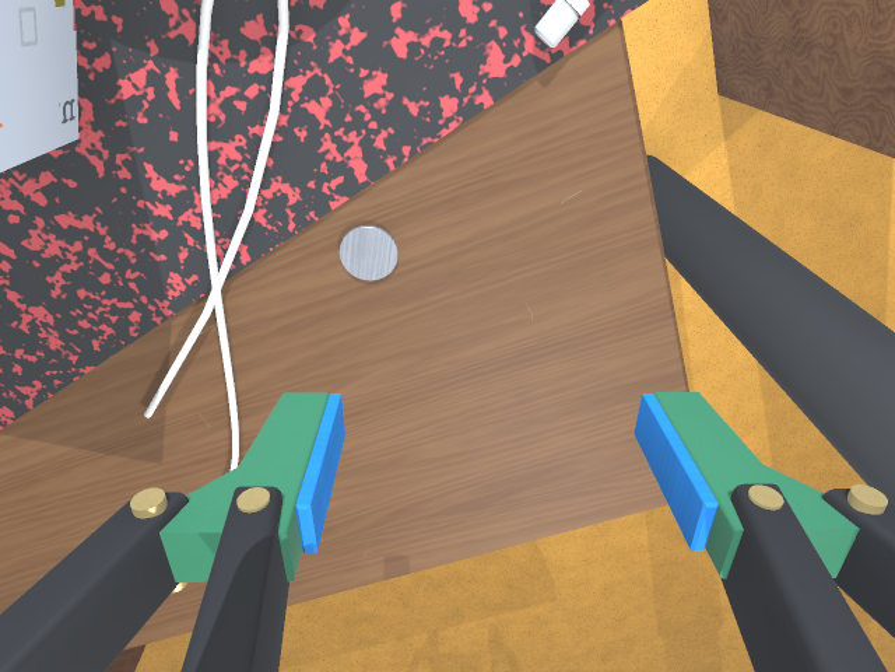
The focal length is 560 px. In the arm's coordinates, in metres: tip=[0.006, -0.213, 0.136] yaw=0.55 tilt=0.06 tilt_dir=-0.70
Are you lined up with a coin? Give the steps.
Coin: at (368, 252)
Where the gripper would land: (460, 213)
Error right in the image ≈ -0.036 m
Error up in the image ≈ -0.014 m
Image right, in the arm's axes = (cos(yaw), sin(yaw)) = (cos(0.55), sin(0.55)) = (0.853, 0.523)
Image up, in the arm's axes = (-sin(yaw), cos(yaw)) = (-0.523, 0.853)
Move = error right × image right + error up × image up = -0.036 × (0.853, 0.523) + (-0.014) × (-0.523, 0.853) = (-0.023, -0.031) m
New position = tip + move = (0.006, -0.213) + (-0.023, -0.031) = (-0.017, -0.244) m
Length of the move = √((-0.023)² + (-0.031)²) = 0.039 m
Lined up (within 0.02 m)? 0.039 ≥ 0.02, so no
